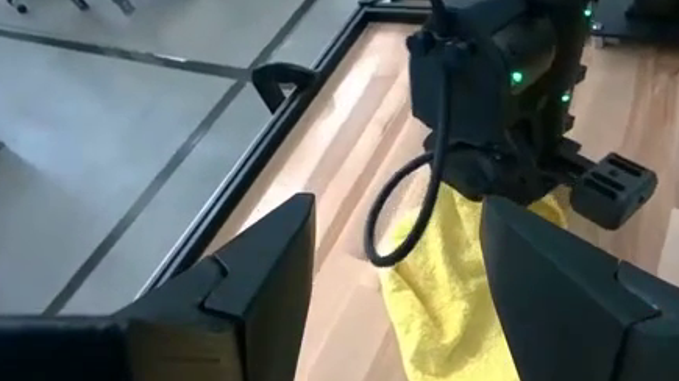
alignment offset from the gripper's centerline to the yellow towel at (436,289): 2.0 inches right, then 8.1 inches down
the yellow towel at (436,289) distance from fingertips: 12.9 inches
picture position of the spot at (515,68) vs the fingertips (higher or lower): higher
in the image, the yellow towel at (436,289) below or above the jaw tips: below
